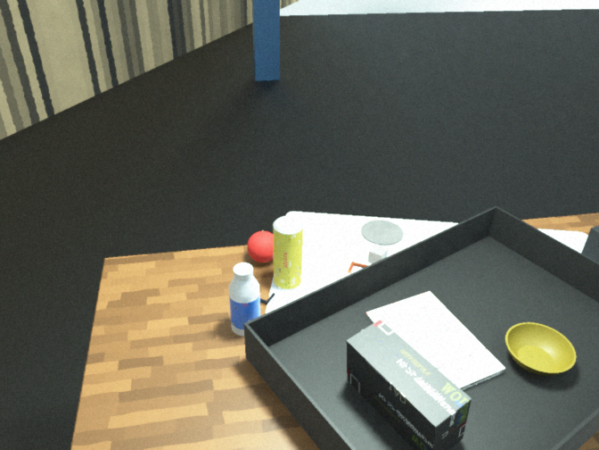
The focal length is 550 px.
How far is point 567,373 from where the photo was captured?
0.86 metres

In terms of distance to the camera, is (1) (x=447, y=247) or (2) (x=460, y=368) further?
(1) (x=447, y=247)

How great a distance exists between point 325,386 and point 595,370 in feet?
1.41

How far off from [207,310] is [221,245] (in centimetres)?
119.5

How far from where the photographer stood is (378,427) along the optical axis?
2.526ft

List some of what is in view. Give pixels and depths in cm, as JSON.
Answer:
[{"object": "bowl", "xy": [540, 348], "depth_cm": 89.2}, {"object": "coaster", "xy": [381, 232], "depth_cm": 115.8}, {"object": "bottle", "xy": [243, 297], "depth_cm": 86.6}, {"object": "box", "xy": [406, 388], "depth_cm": 71.0}]

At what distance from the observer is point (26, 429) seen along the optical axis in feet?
4.80

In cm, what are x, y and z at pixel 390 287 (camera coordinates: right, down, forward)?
(17.0, 11.7, 101.5)

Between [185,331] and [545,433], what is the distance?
571 millimetres

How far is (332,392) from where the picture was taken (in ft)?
2.68

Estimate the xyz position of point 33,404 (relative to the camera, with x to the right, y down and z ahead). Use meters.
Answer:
(-0.745, 0.501, 1.530)

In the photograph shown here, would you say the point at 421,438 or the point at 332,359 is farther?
the point at 332,359

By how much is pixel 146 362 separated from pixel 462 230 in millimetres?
638

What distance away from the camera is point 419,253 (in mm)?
1025

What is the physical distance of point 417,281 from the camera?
3.382 ft

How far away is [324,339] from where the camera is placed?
35.61 inches

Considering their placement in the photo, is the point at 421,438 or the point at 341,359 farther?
the point at 341,359

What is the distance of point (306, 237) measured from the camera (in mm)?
1146
